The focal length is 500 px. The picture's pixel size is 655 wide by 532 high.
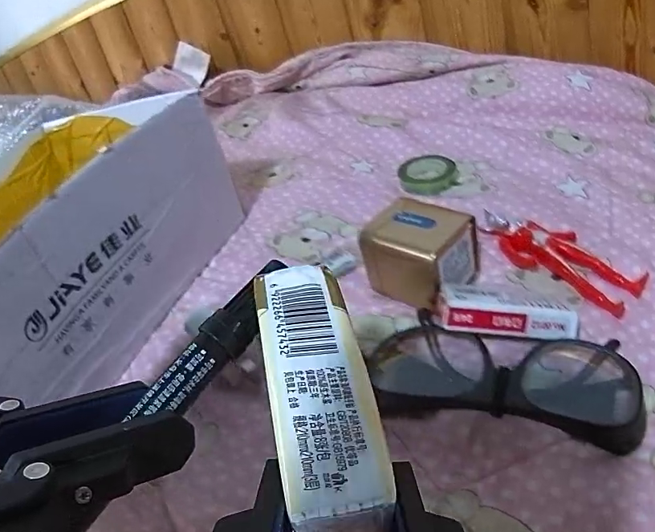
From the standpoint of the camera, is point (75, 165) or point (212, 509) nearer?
point (212, 509)

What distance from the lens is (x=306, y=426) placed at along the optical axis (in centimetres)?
10.2

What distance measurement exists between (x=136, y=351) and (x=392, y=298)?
0.175 meters

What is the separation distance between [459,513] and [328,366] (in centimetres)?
12.2

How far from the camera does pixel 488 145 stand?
0.411 m

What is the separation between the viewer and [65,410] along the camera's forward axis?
12.4 cm

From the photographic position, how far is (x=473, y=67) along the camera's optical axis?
1.622 feet

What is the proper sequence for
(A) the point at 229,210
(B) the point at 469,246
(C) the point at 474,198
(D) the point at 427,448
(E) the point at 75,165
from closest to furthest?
(D) the point at 427,448
(B) the point at 469,246
(C) the point at 474,198
(A) the point at 229,210
(E) the point at 75,165

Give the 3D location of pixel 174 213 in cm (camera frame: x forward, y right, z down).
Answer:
(33.9, -10.8, -3.9)

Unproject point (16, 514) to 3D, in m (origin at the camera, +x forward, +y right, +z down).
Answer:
(0.081, -0.068, 0.050)

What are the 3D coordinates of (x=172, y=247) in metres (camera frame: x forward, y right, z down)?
(0.341, -0.110, -0.015)

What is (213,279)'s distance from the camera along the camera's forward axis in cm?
36.1

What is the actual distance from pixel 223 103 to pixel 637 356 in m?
0.603

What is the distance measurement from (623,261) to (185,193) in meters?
0.302

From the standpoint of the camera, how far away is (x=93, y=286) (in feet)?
0.925

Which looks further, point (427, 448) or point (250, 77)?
point (250, 77)

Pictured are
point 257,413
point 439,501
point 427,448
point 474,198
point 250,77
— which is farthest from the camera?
point 250,77

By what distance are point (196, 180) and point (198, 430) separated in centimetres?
18.7

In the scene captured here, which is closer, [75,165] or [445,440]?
[445,440]

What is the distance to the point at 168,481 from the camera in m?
0.230

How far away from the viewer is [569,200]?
0.338 meters

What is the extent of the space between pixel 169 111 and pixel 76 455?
269 mm

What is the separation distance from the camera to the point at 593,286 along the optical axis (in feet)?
0.854
